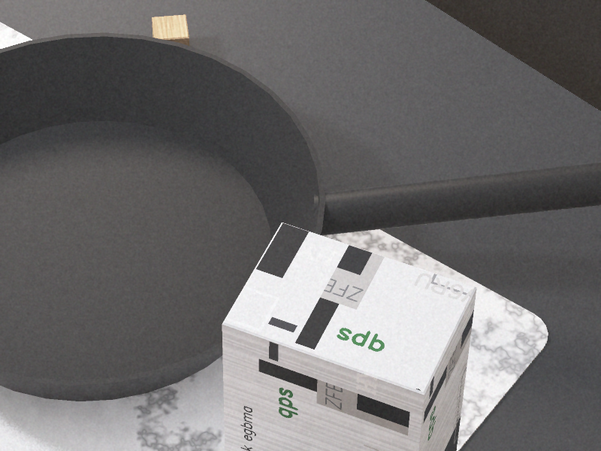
- Has point column 44, row 211 got more than 2 metres of space between it and the camera?
- no
- In this photo, does point column 102, row 146 lie less than 0.5 metres from the point the shot was taken from?
- no
- between point column 376, row 281 and point column 153, row 254 which is further from camera
- Looks like point column 153, row 254.
- Is point column 266, row 167 out past 0.4 metres from the camera?
- yes
- Looking at this photo, what's the depth of point column 330, row 55?
- 1.16 metres from the camera.
